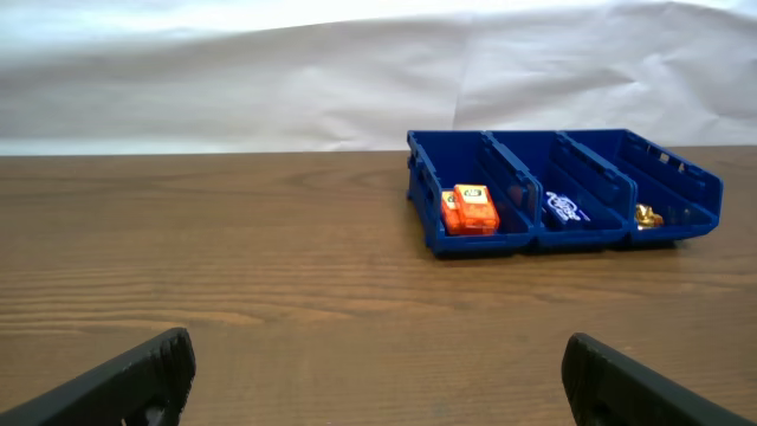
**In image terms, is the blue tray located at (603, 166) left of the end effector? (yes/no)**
no

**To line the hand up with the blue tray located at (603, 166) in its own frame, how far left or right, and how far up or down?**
right by 22.2 cm, down by 5.9 cm

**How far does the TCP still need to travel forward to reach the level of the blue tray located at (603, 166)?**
32.1 cm

